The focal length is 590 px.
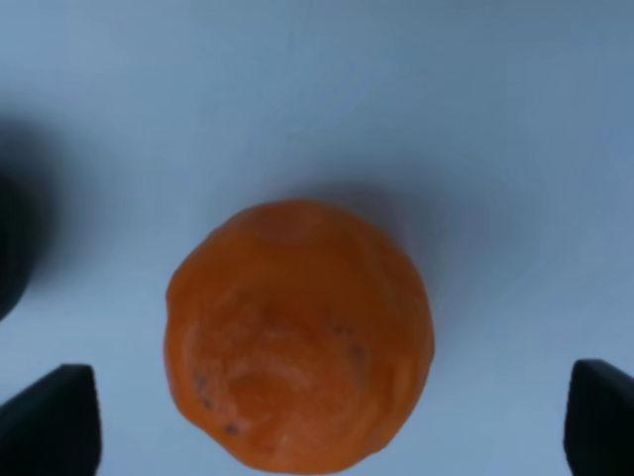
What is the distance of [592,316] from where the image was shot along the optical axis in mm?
189

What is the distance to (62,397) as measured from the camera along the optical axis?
0.341 feet

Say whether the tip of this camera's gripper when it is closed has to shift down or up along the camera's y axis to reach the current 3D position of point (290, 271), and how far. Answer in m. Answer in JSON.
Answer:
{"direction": "up", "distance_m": 0.024}

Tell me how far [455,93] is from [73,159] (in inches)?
4.80

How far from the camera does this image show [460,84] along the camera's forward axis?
17.8cm

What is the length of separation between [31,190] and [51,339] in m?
0.052

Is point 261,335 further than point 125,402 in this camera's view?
No

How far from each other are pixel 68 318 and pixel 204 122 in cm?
8.3

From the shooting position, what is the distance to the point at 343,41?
17.8cm

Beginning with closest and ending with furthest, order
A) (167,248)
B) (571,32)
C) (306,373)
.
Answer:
1. (306,373)
2. (571,32)
3. (167,248)

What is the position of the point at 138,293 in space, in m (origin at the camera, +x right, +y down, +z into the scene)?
(-0.060, 0.017, 0.203)

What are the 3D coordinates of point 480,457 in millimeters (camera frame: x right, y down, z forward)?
(56, 72, 203)

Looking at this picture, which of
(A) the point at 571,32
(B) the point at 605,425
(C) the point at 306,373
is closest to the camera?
(B) the point at 605,425

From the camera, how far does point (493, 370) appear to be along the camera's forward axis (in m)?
0.196

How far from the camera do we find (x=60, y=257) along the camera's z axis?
0.664ft

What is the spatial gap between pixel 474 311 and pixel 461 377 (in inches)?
0.90

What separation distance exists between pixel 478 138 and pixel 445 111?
0.043 feet

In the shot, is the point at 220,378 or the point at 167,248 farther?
the point at 167,248

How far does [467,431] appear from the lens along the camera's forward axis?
0.202 m

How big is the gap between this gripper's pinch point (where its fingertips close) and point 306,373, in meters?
0.021

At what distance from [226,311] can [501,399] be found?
4.11 inches

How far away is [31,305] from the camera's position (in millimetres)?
207

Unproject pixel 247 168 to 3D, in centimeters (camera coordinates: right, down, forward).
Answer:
(-2.2, -2.4, 19.0)

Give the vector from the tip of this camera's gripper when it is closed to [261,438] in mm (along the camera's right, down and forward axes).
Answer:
(-18, 16, 24)

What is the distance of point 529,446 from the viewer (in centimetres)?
20.1

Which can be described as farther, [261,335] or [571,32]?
[571,32]

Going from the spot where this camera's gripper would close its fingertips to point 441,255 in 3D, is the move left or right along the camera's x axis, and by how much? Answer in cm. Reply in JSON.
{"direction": "right", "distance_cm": 3.5}
